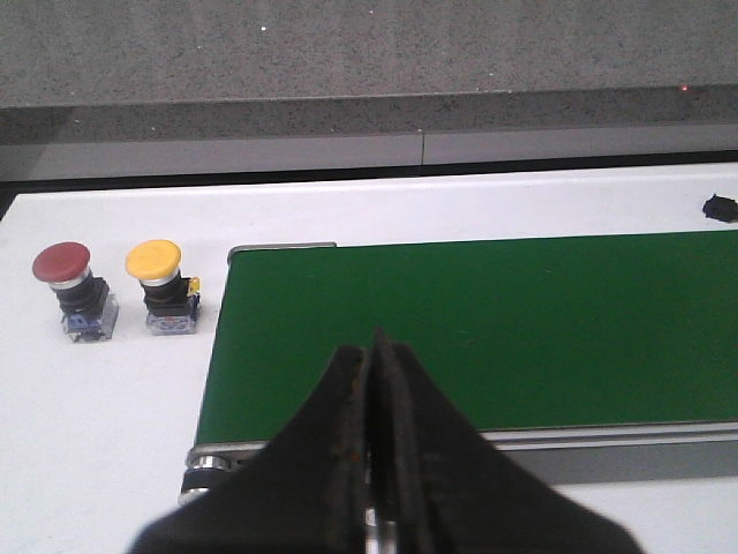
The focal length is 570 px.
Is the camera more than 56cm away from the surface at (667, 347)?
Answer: No.
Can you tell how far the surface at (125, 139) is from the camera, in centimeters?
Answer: 54
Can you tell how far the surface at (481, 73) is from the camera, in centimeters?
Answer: 54
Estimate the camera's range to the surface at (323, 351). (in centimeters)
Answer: 35
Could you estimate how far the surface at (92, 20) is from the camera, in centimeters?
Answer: 64
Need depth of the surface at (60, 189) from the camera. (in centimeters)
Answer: 58
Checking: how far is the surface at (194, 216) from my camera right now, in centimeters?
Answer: 55
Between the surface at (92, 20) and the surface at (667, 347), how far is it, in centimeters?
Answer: 66
